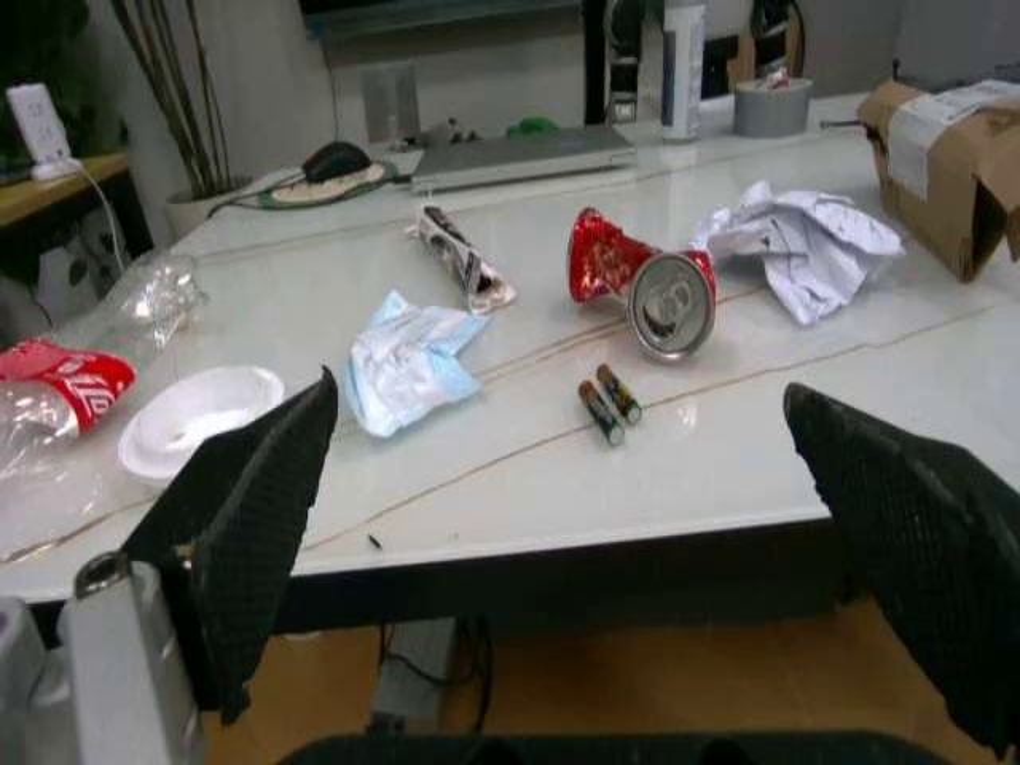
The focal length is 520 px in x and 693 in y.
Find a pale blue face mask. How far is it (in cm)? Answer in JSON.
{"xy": [402, 373], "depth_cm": 34.0}
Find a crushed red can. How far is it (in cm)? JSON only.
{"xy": [666, 287], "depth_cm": 33.0}
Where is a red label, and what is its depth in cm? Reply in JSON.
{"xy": [90, 381], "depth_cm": 33.9}
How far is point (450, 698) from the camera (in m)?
1.05
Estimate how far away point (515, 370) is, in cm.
35.3
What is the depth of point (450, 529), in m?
0.25
